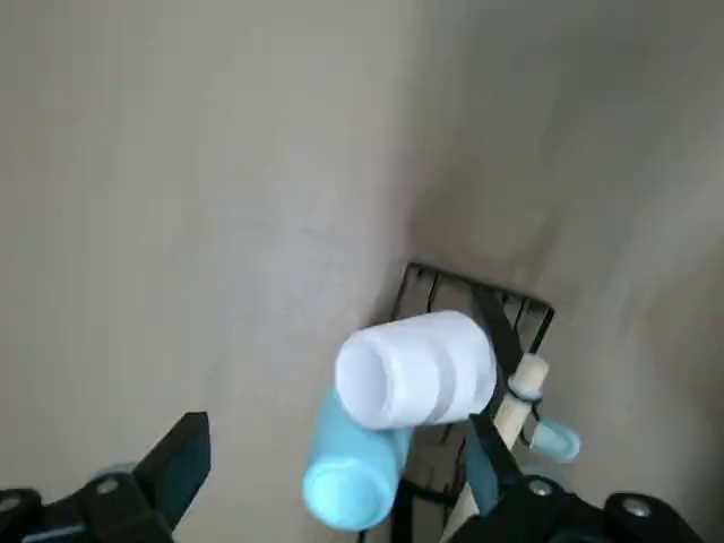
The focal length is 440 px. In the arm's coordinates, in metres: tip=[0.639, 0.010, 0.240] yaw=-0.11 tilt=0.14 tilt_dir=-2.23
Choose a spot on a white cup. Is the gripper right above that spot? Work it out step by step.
White cup: pixel (419, 370)
Where the gripper would land: (379, 269)
Error right in the image ≈ 0.031 m
Error up in the image ≈ -0.026 m
Image right, in the arm's axes = (cos(yaw), sin(yaw)) = (cos(-0.11), sin(-0.11)) = (0.994, -0.110)
Image up, in the arm's axes = (-sin(yaw), cos(yaw)) = (0.110, 0.994)
Move = error right × image right + error up × image up = 0.031 × (0.994, -0.110) + (-0.026) × (0.110, 0.994) = (0.028, -0.029) m
New position = tip + move = (0.639, 0.010) + (0.028, -0.029) = (0.667, -0.019) m
Distance to move = √(0.028² + (-0.029)²) = 0.040 m
Lined up (within 0.02 m)? 0.040 ≥ 0.02, so no
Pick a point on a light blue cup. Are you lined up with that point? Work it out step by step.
Light blue cup: pixel (355, 466)
Where the gripper would land: (379, 269)
Error right in the image ≈ -0.005 m
Error up in the image ≈ -0.082 m
Image right, in the arm's axes = (cos(yaw), sin(yaw)) = (cos(-0.11), sin(-0.11)) = (0.994, -0.110)
Image up, in the arm's axes = (-sin(yaw), cos(yaw)) = (0.110, 0.994)
Move = error right × image right + error up × image up = -0.005 × (0.994, -0.110) + (-0.082) × (0.110, 0.994) = (-0.014, -0.081) m
New position = tip + move = (0.639, 0.010) + (-0.014, -0.081) = (0.625, -0.071) m
Distance to move = √((-0.014)² + (-0.081)²) = 0.082 m
Lined up (within 0.02 m)? 0.082 ≥ 0.02, so no
